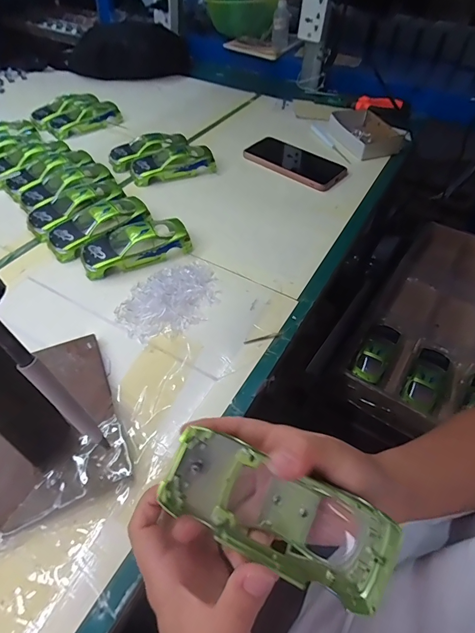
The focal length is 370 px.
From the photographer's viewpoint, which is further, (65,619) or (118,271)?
(118,271)

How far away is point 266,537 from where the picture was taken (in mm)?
231

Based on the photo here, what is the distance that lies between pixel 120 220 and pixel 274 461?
370mm

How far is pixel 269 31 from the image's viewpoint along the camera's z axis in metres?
0.824

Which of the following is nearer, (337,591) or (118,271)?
(337,591)

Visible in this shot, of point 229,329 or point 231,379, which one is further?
point 229,329

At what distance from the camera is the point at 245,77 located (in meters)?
0.834

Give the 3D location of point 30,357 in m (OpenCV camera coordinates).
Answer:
(-0.096, 0.019, 0.172)

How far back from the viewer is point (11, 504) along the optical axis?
0.876ft

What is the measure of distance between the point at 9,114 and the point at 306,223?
0.597m

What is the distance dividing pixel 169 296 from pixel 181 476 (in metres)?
0.214

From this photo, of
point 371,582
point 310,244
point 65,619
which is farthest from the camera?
point 310,244

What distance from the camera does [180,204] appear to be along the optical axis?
52.2cm

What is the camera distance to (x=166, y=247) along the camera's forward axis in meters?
0.441

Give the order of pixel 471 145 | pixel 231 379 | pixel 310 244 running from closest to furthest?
pixel 231 379, pixel 310 244, pixel 471 145

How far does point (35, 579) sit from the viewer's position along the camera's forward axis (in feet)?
0.812

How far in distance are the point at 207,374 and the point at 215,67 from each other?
0.835 meters

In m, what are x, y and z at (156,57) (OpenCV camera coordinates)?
(-0.181, -0.581, 0.832)

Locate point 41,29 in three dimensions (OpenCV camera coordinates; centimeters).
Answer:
(-96.4, -141.3, 182.5)

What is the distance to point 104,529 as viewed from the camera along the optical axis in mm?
267

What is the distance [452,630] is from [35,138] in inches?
30.28

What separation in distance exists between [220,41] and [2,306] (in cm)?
83.5

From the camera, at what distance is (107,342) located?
0.374 meters
